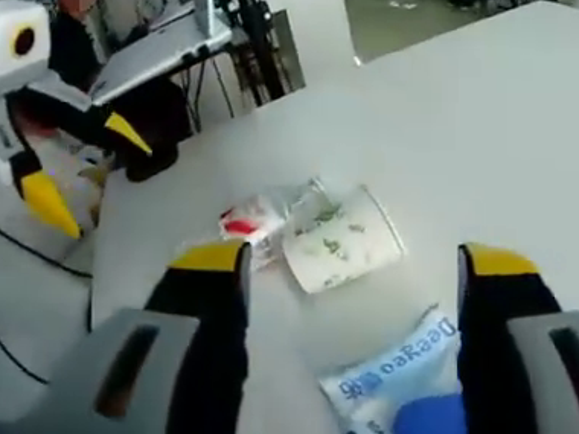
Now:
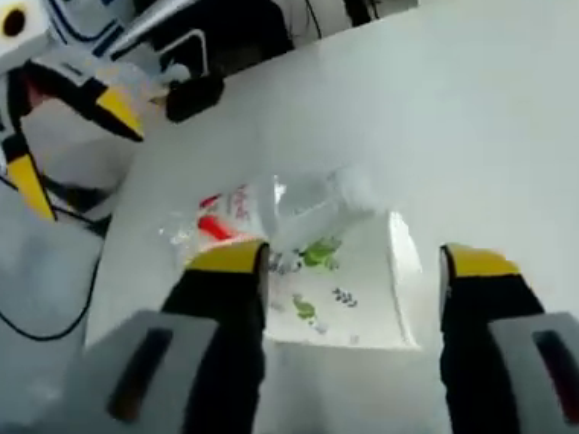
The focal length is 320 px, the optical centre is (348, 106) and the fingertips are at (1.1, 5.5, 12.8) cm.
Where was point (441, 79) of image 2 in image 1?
[363, 126]
